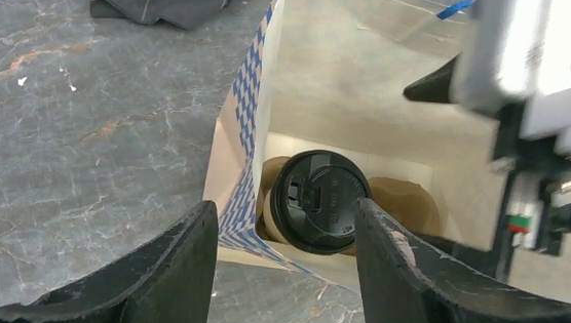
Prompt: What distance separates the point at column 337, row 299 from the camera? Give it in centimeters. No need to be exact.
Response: 47

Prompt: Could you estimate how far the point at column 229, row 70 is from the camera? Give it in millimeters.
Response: 523

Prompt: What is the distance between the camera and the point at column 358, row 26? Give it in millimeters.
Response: 301

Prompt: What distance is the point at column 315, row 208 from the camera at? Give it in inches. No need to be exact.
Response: 14

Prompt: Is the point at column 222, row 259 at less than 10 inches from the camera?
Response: No

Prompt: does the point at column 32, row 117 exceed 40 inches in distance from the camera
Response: No

